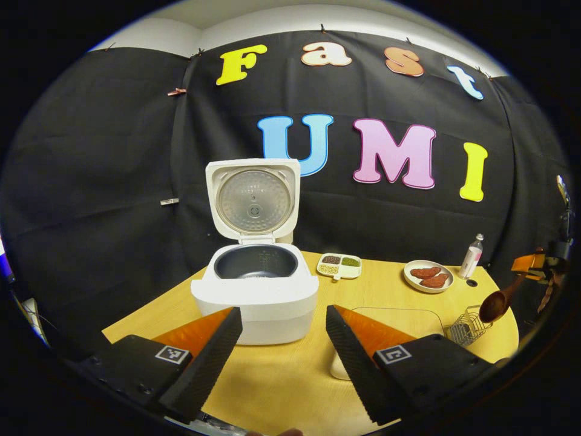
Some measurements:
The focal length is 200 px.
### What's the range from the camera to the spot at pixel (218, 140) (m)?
0.838

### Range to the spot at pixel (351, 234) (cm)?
81.0

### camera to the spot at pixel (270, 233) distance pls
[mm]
559

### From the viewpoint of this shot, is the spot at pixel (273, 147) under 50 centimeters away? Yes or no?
No

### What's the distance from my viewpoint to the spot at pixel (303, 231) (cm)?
87.1

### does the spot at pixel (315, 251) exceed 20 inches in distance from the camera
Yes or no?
Yes

